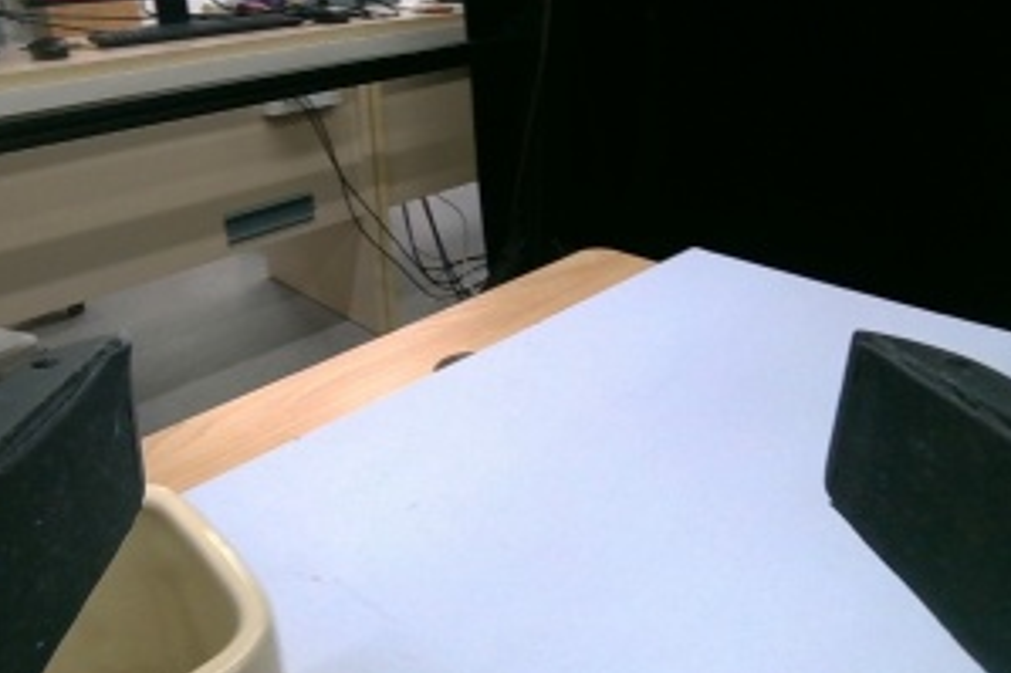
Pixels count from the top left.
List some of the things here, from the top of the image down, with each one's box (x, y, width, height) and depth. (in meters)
1. black computer mouse: [24, 37, 47, 24]; 1.274 m
2. wooden desk: [142, 250, 507, 240]; 0.442 m

